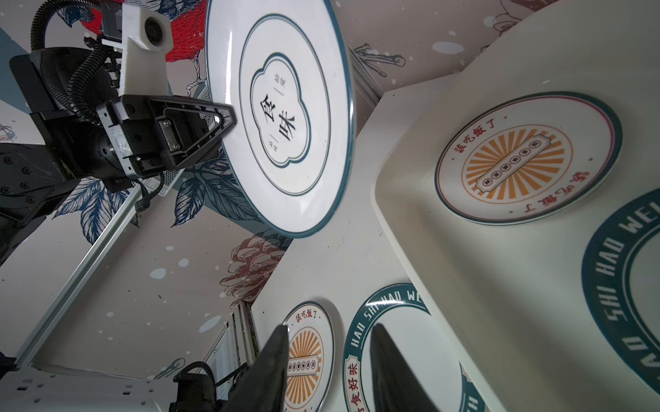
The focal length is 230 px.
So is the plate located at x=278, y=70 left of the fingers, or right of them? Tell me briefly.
I'm going with left.
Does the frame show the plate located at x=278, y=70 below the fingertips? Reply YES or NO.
NO.
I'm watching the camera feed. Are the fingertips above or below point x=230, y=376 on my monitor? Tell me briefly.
In the image, the fingertips are above point x=230, y=376.
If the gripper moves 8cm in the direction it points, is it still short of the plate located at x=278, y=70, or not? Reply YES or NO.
YES.
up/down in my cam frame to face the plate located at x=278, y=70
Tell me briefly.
Shift up, then it points at the plate located at x=278, y=70.
